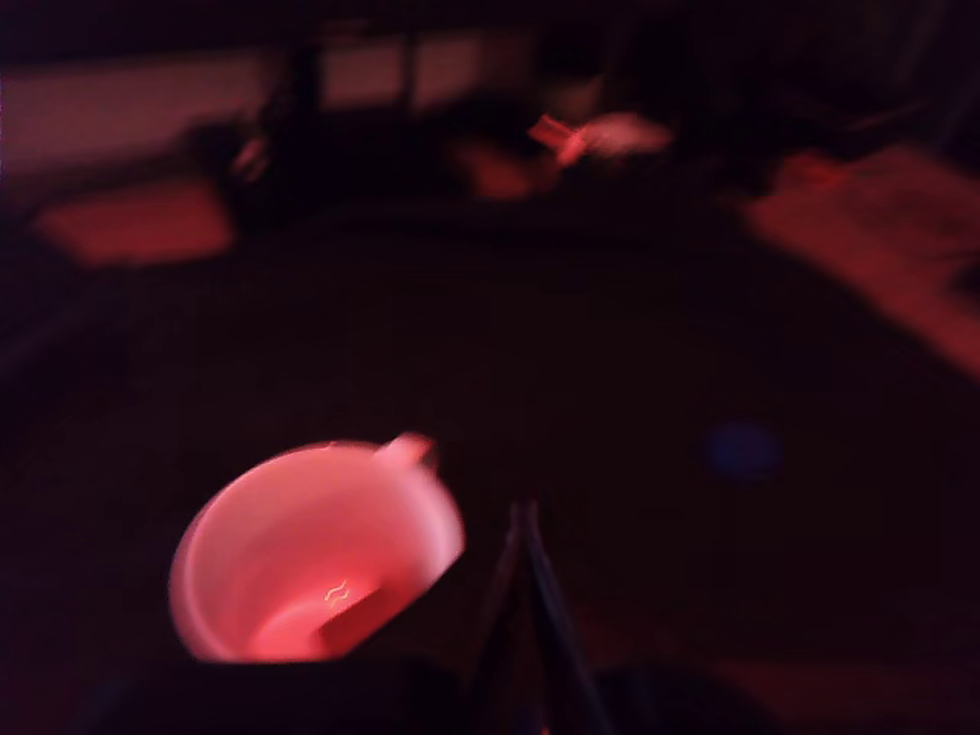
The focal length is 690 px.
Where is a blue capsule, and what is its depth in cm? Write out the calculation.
Position in the image: (746, 450)
Opposite edges: (706, 451), (783, 451)
Apparent span = 783 - 706 = 77 px
True span ≈ 4.0 cm
Depth = focal length * true span / apparent span = 690 * 4.0 / 77 = 35.8 cm
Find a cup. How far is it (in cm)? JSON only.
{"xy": [314, 553], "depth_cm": 25.8}
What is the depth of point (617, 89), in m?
0.636
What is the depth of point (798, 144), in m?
0.618
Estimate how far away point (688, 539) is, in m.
0.313
